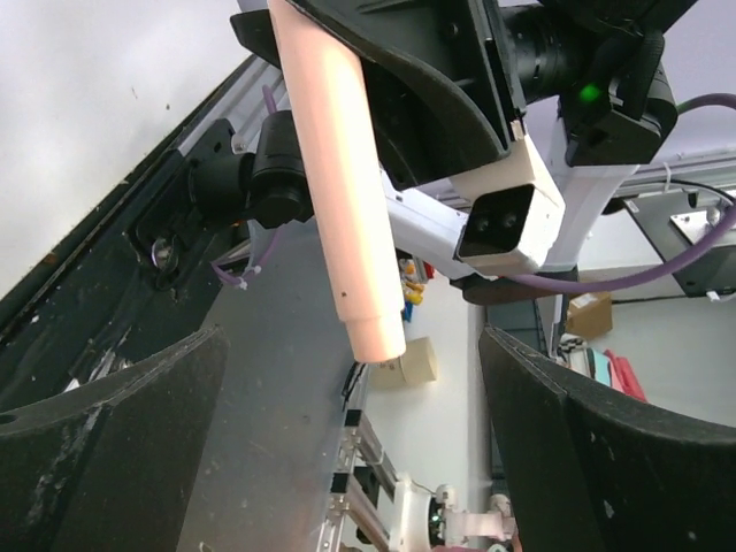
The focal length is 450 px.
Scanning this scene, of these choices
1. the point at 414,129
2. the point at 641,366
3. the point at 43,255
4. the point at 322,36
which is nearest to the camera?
the point at 322,36

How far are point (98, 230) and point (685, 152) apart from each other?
745 millimetres

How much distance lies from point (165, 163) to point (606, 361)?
238.7 centimetres

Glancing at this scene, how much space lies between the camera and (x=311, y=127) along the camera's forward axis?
0.593 feet

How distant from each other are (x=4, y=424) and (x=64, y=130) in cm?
31.2

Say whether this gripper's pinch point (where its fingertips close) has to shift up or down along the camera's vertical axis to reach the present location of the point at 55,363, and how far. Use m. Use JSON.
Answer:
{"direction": "down", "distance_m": 0.035}

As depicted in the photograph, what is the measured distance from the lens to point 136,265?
36.2cm

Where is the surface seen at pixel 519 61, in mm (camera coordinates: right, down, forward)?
(78, -116, 235)

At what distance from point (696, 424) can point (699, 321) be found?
3.306 metres

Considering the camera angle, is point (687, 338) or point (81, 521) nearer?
point (81, 521)

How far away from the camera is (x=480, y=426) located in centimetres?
233.7

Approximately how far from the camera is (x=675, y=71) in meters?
0.587

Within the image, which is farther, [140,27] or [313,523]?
[313,523]

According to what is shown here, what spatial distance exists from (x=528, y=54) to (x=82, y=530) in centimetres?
26.6

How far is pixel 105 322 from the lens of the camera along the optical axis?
1.083 ft

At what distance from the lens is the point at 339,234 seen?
186 mm

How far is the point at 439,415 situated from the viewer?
241.4 centimetres

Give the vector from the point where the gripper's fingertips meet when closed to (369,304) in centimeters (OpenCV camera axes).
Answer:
(0.6, -0.9, 4.2)

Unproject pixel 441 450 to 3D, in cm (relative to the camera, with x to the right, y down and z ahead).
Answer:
(35.9, 86.6, 230.4)

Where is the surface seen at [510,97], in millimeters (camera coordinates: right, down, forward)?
(65, -86, 208)

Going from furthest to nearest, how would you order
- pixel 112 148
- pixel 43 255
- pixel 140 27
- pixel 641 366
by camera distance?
pixel 641 366 > pixel 140 27 > pixel 112 148 > pixel 43 255

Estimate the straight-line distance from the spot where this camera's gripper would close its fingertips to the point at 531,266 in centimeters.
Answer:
12.2

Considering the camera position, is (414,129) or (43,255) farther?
(43,255)

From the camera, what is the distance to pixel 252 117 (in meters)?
0.555

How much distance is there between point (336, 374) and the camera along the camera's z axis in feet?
2.456

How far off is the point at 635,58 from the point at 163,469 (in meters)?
0.311

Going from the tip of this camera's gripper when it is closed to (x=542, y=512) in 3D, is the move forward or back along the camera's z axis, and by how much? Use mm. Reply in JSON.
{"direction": "back", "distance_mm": 54}
